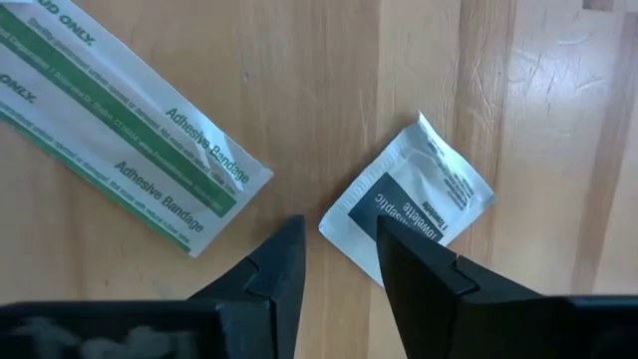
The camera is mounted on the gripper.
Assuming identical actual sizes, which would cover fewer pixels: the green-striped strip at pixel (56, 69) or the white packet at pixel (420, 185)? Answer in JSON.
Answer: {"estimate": "the white packet"}
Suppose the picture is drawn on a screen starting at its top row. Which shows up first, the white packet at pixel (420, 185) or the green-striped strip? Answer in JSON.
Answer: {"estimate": "the green-striped strip"}
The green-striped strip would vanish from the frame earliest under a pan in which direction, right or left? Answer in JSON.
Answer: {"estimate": "right"}
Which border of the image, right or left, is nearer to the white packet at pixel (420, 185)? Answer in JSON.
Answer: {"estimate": "right"}
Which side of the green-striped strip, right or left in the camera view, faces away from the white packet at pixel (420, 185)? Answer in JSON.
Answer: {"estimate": "left"}
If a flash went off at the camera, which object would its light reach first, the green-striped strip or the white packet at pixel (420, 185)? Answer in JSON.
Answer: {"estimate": "the green-striped strip"}
